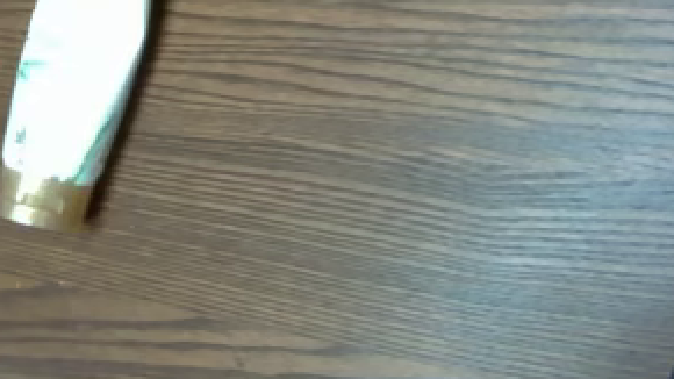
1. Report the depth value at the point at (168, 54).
40.4 centimetres
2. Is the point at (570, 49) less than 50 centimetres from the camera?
Yes
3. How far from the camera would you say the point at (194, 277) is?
38.9 centimetres
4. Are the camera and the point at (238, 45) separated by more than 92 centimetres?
No
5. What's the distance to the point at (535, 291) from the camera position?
32.9 centimetres
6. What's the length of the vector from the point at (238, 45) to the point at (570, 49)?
16.4 centimetres
